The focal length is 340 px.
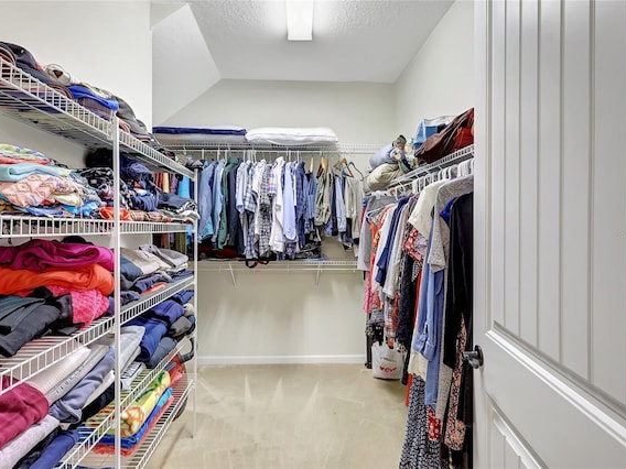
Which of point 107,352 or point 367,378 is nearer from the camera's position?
point 107,352

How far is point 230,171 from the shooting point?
2.78m

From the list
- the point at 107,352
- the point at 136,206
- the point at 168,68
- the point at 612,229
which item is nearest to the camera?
the point at 612,229

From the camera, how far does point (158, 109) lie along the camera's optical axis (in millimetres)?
2897

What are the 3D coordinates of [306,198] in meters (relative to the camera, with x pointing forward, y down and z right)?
(2.80, -0.29, -0.05)

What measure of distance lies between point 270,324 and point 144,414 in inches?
68.2

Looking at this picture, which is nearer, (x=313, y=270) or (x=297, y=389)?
(x=297, y=389)

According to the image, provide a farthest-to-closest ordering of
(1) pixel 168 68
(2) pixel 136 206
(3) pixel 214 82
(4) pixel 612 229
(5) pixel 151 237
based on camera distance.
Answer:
(3) pixel 214 82, (1) pixel 168 68, (5) pixel 151 237, (2) pixel 136 206, (4) pixel 612 229

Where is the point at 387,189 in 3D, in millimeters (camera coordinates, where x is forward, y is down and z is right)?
(2561, -331, 549)

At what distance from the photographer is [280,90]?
316cm

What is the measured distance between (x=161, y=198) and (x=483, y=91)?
5.14 ft

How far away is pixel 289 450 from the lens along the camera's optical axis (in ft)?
6.16

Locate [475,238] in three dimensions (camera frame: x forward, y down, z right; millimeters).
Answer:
(1005, 11, 468)

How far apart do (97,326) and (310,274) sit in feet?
7.22

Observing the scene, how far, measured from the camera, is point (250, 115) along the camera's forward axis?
3146 millimetres

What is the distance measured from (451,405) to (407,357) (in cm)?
46

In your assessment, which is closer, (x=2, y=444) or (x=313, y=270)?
(x=2, y=444)

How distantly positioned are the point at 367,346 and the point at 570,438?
2526 millimetres

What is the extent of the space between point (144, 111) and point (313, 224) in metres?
1.46

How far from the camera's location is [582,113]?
576 mm

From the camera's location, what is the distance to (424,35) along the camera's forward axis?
247cm

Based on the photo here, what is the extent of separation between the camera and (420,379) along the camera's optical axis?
1.42 metres

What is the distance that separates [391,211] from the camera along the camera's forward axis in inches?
78.2
